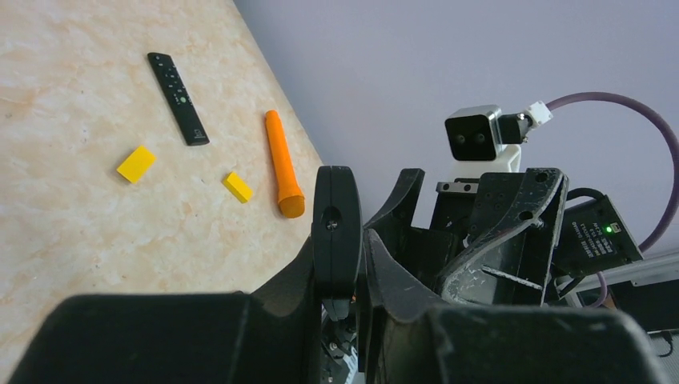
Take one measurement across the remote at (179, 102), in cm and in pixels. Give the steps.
Physical size: about 15.5 cm
Endpoints: (157, 53), (199, 145)
Apparent size = sqrt((199 - 157)^2 + (145 - 53)^2) = 101 px
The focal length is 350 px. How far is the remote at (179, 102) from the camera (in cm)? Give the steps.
Depth = focal length * physical size / apparent size = 350 * 15.5 / 101 = 53.7 cm
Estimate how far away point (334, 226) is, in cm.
9.6
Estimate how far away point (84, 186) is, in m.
0.376
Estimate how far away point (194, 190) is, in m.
0.500
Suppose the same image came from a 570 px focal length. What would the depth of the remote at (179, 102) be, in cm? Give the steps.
Depth = focal length * physical size / apparent size = 570 * 15.5 / 101 = 87.5 cm
